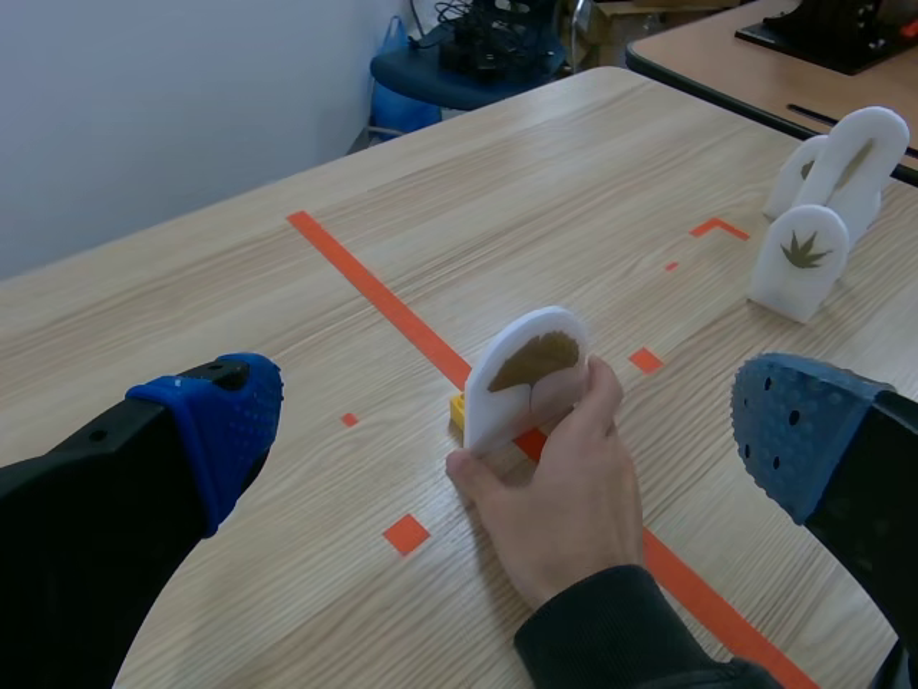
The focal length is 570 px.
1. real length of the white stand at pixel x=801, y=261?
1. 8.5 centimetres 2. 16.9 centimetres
1.
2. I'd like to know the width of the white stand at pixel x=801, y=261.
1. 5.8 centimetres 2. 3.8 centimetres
1.
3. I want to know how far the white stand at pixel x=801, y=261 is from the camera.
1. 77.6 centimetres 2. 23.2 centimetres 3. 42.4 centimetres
3.
